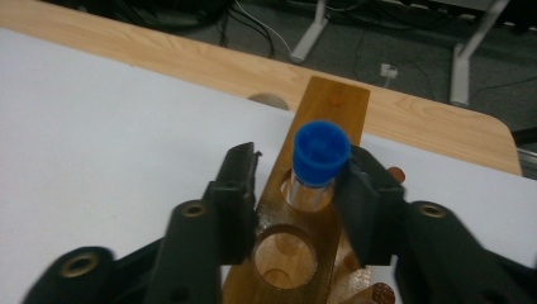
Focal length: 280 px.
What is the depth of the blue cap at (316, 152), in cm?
7.4
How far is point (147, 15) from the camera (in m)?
1.355
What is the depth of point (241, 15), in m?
1.642
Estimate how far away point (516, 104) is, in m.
1.232
